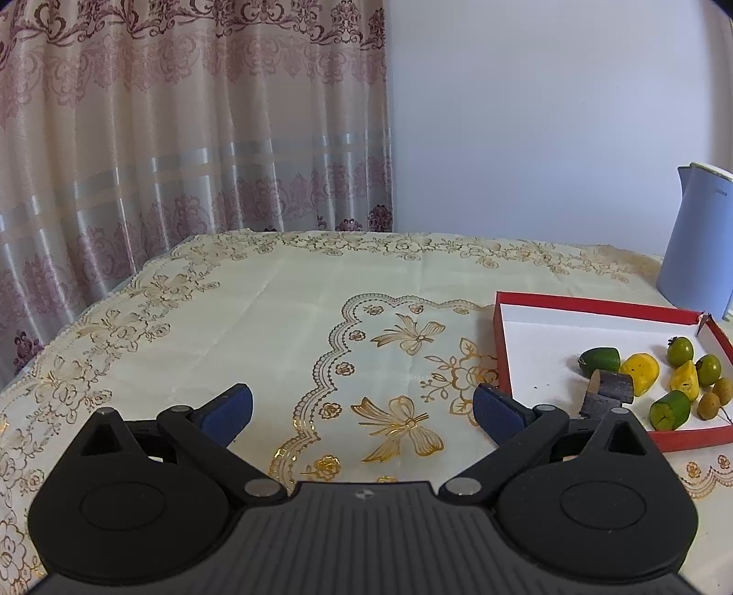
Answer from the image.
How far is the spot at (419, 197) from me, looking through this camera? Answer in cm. 126.7 cm
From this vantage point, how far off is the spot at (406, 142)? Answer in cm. 118.7 cm
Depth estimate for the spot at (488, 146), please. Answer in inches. 40.4 in
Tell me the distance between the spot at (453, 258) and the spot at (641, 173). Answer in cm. 83.9 cm
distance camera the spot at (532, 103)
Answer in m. 0.863 m
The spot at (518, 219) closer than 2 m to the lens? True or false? true
